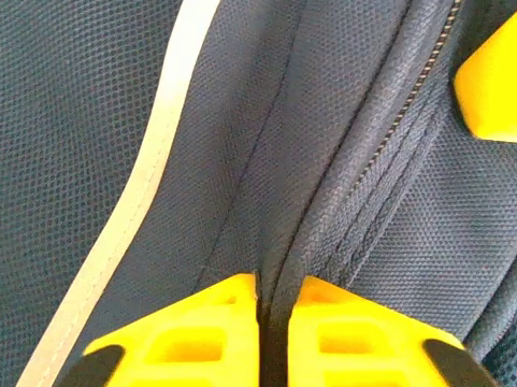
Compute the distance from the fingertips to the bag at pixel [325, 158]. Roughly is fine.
4 centimetres
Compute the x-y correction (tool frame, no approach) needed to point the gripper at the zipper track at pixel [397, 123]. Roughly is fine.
right 2 centimetres, up 4 centimetres
